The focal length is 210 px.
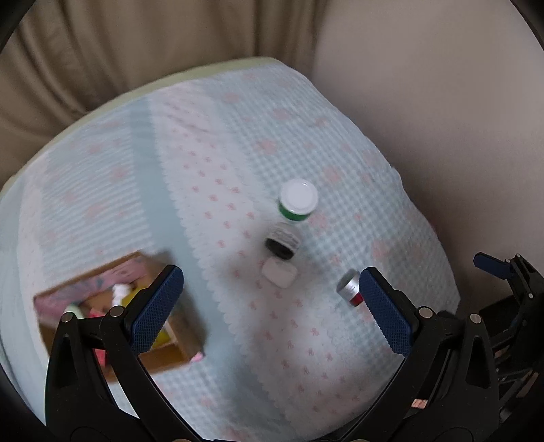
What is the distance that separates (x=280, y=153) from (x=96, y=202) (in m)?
0.405

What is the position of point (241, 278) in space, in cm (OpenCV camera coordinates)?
(-4.5, 10.4, 30.7)

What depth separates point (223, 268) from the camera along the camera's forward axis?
1.019ft

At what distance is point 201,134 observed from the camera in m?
0.414

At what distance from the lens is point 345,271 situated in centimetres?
31.8

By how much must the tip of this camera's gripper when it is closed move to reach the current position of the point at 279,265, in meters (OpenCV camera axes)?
(0.013, 0.048, 0.183)

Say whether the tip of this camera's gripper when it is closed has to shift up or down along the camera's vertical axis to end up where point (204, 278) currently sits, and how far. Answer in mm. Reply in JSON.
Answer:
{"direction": "down", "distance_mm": 70}

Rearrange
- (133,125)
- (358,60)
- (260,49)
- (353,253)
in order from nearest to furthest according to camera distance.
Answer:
1. (353,253)
2. (133,125)
3. (358,60)
4. (260,49)

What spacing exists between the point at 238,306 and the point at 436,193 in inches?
23.88

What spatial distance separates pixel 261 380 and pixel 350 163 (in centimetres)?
43.5

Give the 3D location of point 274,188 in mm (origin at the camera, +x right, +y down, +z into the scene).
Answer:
(5, -41, 375)

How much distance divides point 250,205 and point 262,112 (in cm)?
24.7

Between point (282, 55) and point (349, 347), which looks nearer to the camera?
point (349, 347)

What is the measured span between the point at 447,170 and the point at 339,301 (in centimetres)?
47.1

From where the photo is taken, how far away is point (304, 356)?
0.256 m

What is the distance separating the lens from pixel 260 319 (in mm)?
281

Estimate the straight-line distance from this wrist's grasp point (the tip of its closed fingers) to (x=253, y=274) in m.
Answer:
0.193

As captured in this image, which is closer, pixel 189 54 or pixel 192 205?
pixel 192 205

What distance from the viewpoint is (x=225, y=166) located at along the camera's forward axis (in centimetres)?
38.5

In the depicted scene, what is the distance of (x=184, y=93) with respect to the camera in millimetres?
471

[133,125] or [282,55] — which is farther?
[282,55]

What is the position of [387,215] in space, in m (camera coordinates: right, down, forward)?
(0.227, 0.009, 0.367)

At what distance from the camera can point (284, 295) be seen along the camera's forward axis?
298mm

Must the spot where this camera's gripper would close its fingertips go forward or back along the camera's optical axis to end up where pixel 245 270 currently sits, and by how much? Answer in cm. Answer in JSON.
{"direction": "forward", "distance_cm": 18.2}

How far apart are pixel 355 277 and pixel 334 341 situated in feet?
0.351

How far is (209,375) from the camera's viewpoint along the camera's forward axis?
0.233 m

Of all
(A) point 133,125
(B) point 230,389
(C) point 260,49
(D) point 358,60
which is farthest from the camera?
(C) point 260,49
